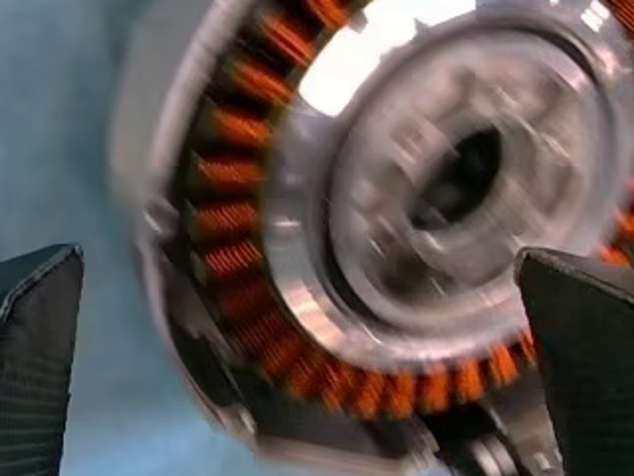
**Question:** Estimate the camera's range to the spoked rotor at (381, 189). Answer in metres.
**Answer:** I'd say 0.102 m.

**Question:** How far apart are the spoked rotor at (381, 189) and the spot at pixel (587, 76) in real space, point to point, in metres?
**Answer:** 0.032 m or so.

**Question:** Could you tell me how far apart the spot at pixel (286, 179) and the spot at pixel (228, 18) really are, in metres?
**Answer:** I'd say 0.022 m.

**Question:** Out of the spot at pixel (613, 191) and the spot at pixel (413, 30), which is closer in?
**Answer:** The spot at pixel (413, 30), by the look of it.

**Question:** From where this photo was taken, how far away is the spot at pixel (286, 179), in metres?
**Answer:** It's roughly 0.096 m from the lens.

